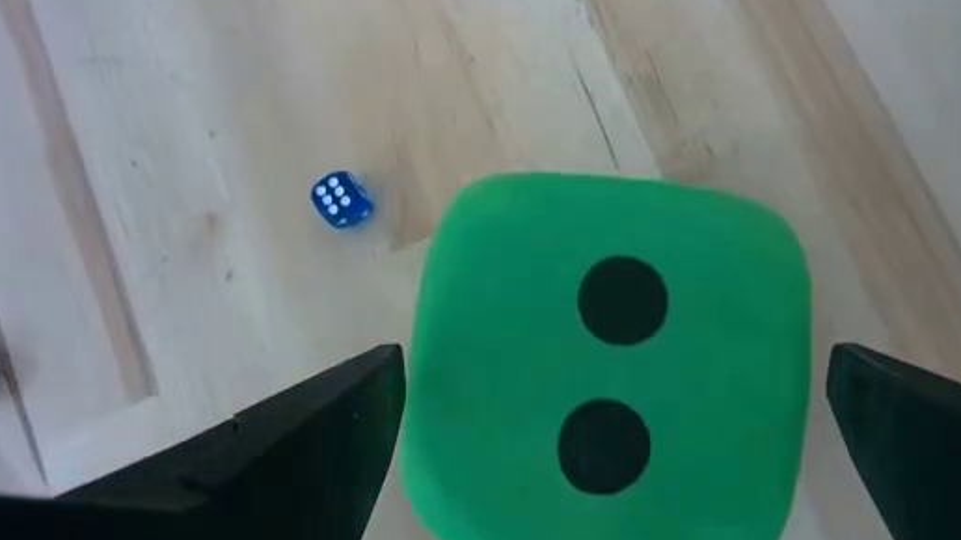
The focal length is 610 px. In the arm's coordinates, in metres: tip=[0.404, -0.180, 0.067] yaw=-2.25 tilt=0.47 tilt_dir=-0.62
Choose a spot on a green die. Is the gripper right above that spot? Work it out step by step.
Green die: at (608, 388)
Spot straight below the gripper: (621, 366)
Error right in the image ≈ -0.003 m
Error up in the image ≈ -0.004 m
Image right, in the arm's axes = (cos(yaw), sin(yaw)) = (cos(-2.25), sin(-2.25)) = (-0.628, -0.778)
Image up, in the arm's axes = (-sin(yaw), cos(yaw)) = (0.778, -0.628)
Move = error right · image right + error up · image up = -0.003 · (-0.628, -0.778) + (-0.004) · (0.778, -0.628) = (-0.001, 0.005) m
Goal = tip + move = (0.404, -0.180) + (-0.001, 0.005) = (0.403, -0.175) m
Distance to move = √((-0.001)² + 0.005²) = 0.005 m
Lined up (within 0.02 m)? 0.005 < 0.02, so yes
